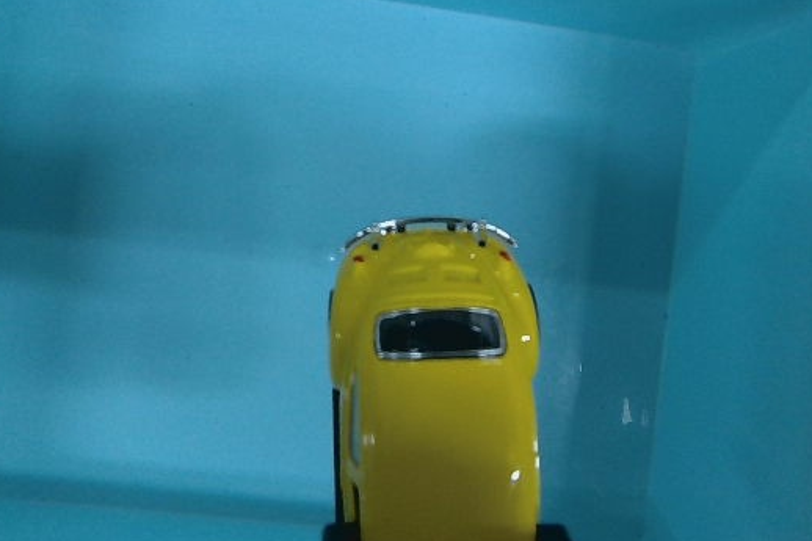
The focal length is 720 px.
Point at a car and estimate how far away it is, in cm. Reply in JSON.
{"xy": [441, 491], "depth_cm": 13.1}
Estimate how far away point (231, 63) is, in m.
0.299
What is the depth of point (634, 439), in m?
0.310
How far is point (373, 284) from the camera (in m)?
0.150
